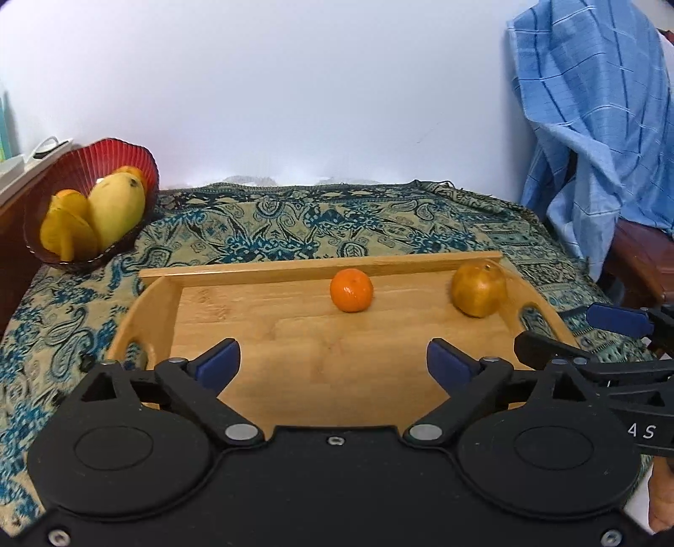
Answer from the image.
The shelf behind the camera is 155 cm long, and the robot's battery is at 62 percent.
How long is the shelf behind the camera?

The shelf behind the camera is 155 cm long.

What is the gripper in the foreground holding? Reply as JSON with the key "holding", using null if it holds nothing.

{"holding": null}

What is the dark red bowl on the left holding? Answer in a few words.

Several yellowish fruits

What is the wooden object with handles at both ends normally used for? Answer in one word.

Serving

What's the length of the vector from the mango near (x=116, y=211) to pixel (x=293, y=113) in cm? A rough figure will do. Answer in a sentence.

They're about 34 cm apart.

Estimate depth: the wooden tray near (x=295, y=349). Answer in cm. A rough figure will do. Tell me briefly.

23 cm, roughly.

